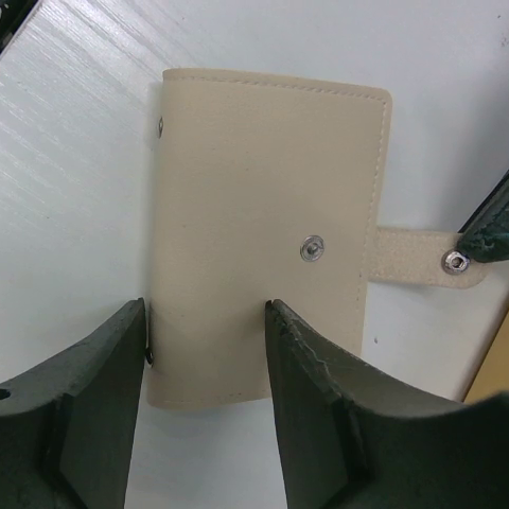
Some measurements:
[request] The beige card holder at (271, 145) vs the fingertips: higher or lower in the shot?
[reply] The beige card holder at (271, 145) is higher in the shot.
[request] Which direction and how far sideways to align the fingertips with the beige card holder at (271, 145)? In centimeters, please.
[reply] From here, 2.1 cm right.
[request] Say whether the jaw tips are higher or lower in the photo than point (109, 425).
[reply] The jaw tips are higher in the photo.
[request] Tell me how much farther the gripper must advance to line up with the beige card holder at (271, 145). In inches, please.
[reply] 1.4 in along the approach axis.
